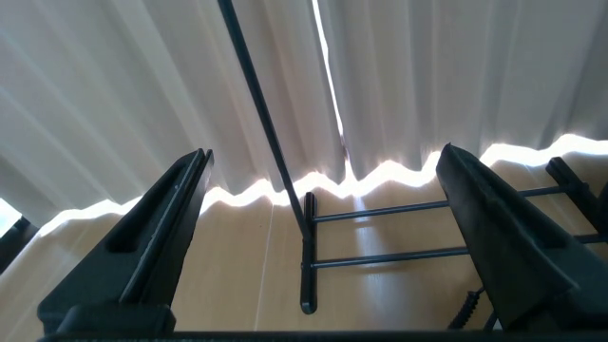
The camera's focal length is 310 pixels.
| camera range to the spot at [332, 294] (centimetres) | 82 |
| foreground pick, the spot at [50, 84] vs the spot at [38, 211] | spot at [50, 84] |
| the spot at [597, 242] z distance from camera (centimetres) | 76 |
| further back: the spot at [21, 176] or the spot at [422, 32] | spot at [21, 176] |
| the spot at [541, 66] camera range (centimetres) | 79 |
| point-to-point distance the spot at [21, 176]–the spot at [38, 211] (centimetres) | 21 |
